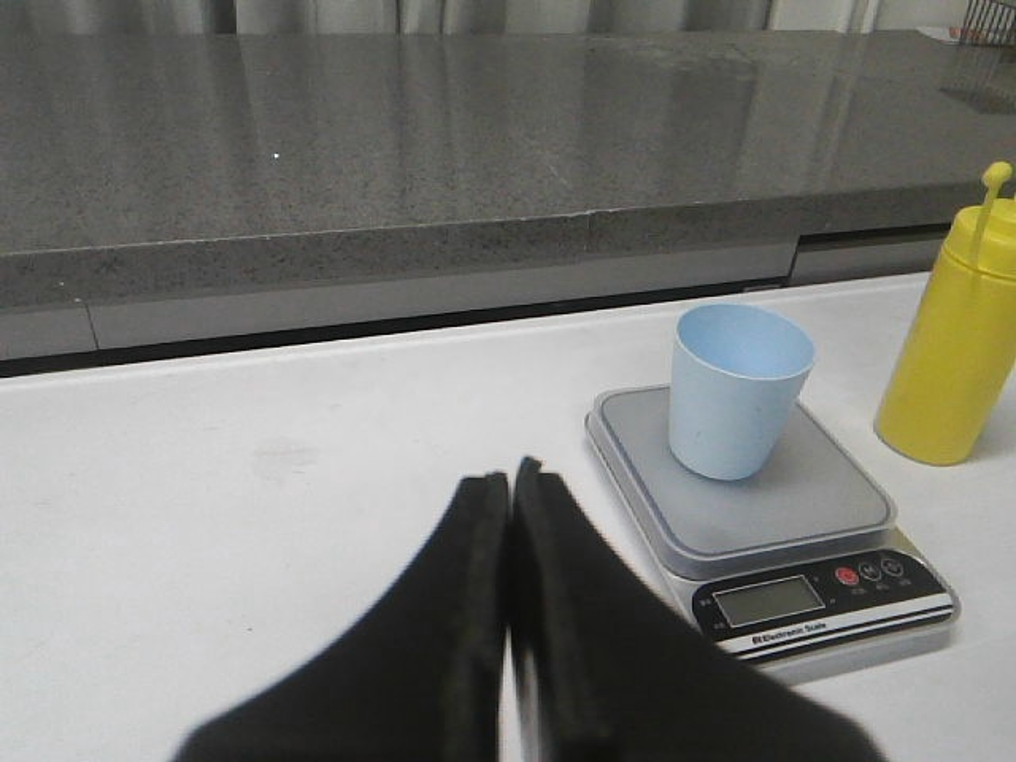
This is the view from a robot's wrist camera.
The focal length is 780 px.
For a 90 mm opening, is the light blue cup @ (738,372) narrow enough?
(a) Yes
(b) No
a
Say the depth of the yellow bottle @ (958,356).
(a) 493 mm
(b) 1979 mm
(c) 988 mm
a
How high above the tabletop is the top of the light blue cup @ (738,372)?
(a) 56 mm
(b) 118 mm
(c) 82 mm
b
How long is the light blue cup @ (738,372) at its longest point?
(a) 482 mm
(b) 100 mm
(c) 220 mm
b
